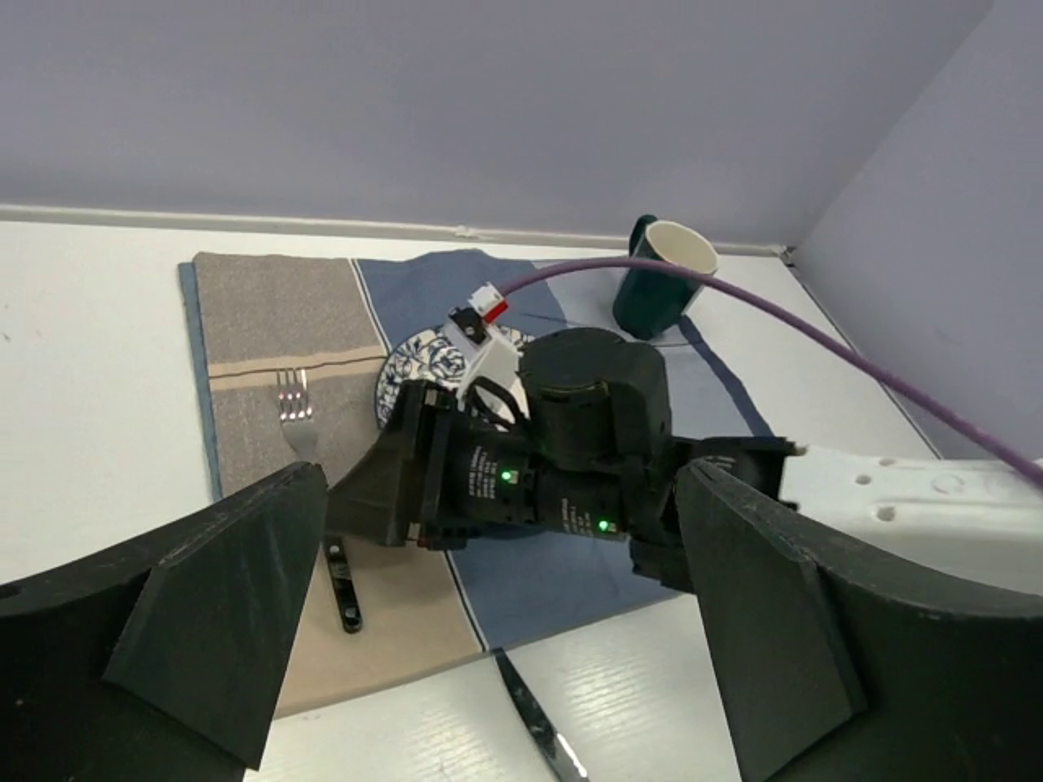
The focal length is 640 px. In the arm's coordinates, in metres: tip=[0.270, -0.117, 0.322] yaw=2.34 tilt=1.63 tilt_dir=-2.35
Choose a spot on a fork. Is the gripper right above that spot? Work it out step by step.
Fork: pixel (295, 399)
Spot straight below the gripper: (352, 771)
Offset right in the image ≈ -0.092 m
Offset up in the image ≈ 0.256 m
Image right, in the arm's axes = (cos(yaw), sin(yaw)) = (cos(2.34), sin(2.34)) = (-0.696, 0.718)
Image up, in the arm's axes = (-sin(yaw), cos(yaw)) = (-0.718, -0.696)
Move = offset right × image right + offset up × image up = -0.092 × (-0.696, 0.718) + 0.256 × (-0.718, -0.696) = (-0.120, -0.244) m
Goal = tip + move = (0.270, -0.117) + (-0.120, -0.244) = (0.150, -0.361) m
Distance to move = √((-0.120)² + (-0.244)²) = 0.272 m
Lined up (within 0.02 m)? 0.272 ≥ 0.02, so no
